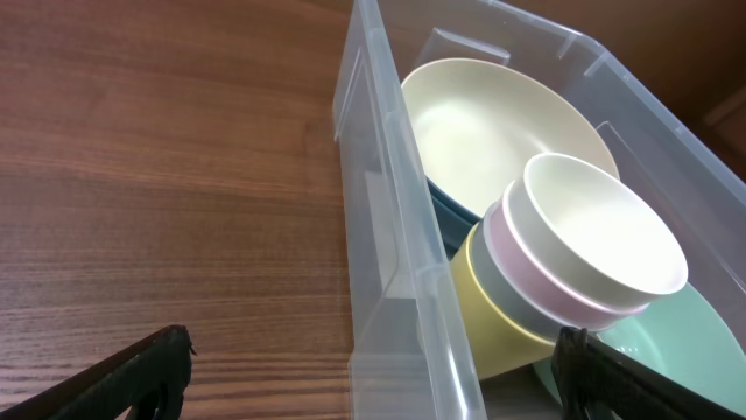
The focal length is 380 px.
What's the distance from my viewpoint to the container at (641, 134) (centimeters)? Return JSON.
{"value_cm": 33.6}

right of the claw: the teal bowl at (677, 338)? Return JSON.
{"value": true}

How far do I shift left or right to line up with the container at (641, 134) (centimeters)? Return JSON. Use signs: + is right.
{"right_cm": 23.9}

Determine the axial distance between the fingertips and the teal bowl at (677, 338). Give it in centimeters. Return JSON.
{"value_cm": 12.2}

